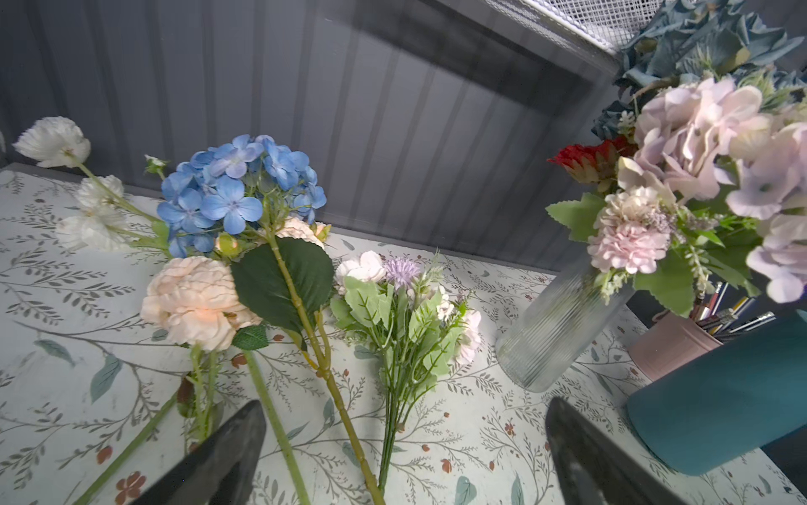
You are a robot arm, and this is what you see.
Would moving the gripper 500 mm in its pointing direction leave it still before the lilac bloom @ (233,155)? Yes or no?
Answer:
no
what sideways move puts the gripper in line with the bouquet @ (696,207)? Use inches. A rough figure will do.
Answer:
Maybe 7 in to the right.
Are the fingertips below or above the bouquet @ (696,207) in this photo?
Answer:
In the photo, the fingertips are below the bouquet @ (696,207).
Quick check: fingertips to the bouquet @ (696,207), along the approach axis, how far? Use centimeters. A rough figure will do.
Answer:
Close to 11 cm.
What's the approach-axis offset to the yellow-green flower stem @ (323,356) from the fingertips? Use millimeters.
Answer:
Still 137 mm.
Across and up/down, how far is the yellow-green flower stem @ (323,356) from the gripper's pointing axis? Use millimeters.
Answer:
The gripper should go 76 mm to the left and 118 mm down.
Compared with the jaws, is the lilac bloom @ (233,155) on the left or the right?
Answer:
Left.
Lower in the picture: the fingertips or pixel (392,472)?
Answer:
In the picture, pixel (392,472) appears lower than the fingertips.
